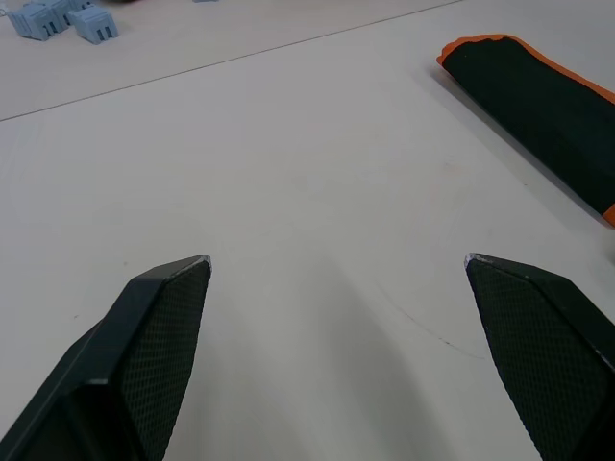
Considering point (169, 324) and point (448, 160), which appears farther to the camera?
point (448, 160)

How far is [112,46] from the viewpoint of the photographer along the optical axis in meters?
0.313

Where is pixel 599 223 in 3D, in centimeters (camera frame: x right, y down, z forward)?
(14.0, -0.3, 17.6)

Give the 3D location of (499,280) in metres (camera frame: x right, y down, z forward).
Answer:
(0.044, 0.012, 0.086)

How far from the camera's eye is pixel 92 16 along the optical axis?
12.48 inches

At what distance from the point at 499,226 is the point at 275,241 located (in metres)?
0.105

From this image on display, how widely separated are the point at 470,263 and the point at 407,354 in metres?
0.051

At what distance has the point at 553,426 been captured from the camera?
0.067m

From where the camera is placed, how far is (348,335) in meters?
0.141

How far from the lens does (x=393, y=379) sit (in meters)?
0.130

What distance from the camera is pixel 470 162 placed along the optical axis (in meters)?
0.204

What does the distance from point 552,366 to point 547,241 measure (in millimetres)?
124

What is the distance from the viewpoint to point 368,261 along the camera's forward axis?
16.3 centimetres

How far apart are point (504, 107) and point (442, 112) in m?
0.038

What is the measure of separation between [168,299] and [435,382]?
10.0cm

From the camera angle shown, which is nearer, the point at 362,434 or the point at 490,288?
the point at 490,288

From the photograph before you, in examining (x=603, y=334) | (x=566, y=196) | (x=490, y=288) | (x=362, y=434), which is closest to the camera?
(x=603, y=334)

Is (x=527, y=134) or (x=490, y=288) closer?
(x=490, y=288)

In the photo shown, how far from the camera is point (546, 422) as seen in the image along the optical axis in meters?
0.069

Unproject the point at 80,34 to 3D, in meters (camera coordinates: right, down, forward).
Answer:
(-0.197, -0.171, 0.327)

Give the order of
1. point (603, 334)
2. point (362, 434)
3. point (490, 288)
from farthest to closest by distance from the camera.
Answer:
point (362, 434)
point (490, 288)
point (603, 334)

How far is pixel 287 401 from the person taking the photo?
124mm

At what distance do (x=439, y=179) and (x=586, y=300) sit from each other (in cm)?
13.5
